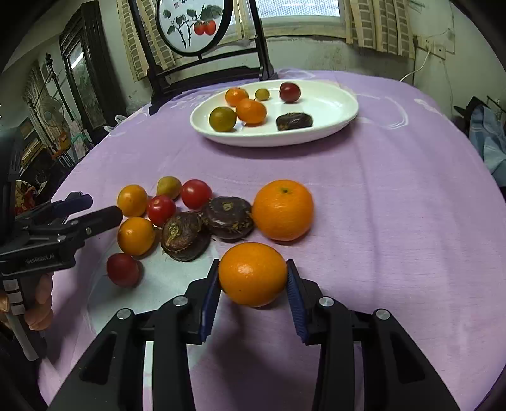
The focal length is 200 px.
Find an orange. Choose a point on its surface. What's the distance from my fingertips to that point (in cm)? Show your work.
Where the fingertips would meet: at (255, 269), depth ≈ 12.9 cm
Orange: at (253, 274), depth ≈ 9.6 cm
Forward = object depth - fingertip depth = 9.6 - 12.9 = -3.3 cm
Right of the fingertips ≈ -0.1 cm
Down from the fingertips ≈ -0.7 cm
Total distance = √(forward² + right² + down²) = √((-3.3)² + (-0.1)² + (-0.7)²) = 3.4 cm
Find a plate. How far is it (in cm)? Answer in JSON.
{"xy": [332, 126], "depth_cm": 18.0}
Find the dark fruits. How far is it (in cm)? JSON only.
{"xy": [185, 236], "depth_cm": 14.1}
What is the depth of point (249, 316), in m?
0.115
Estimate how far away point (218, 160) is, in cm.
22.6
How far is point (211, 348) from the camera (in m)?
0.104
